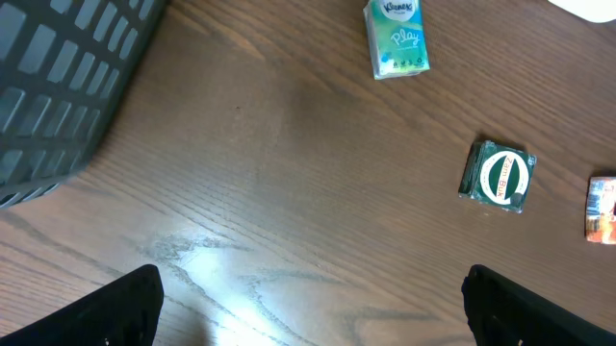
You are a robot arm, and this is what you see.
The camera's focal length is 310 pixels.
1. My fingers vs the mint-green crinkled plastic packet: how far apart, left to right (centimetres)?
8.5 to the right
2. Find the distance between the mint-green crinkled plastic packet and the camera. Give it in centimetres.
30.0
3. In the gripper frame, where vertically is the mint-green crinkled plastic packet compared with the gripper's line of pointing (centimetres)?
4.4 up
